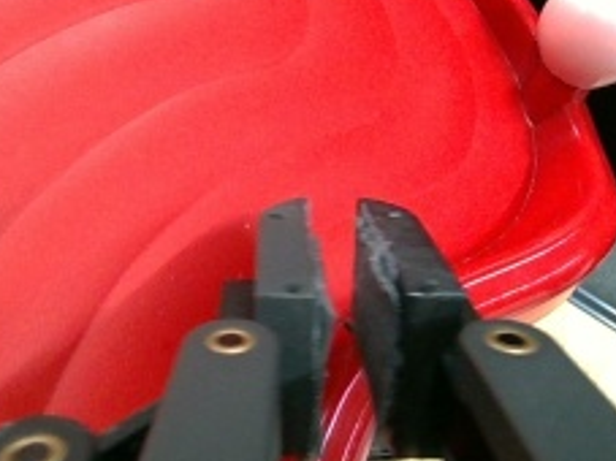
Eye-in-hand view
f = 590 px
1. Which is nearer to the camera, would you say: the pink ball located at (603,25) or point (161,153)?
point (161,153)
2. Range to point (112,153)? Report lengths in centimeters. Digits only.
11.3
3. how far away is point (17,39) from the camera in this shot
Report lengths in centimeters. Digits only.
10.9
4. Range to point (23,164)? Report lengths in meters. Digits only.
0.103
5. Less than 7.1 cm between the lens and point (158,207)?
No.
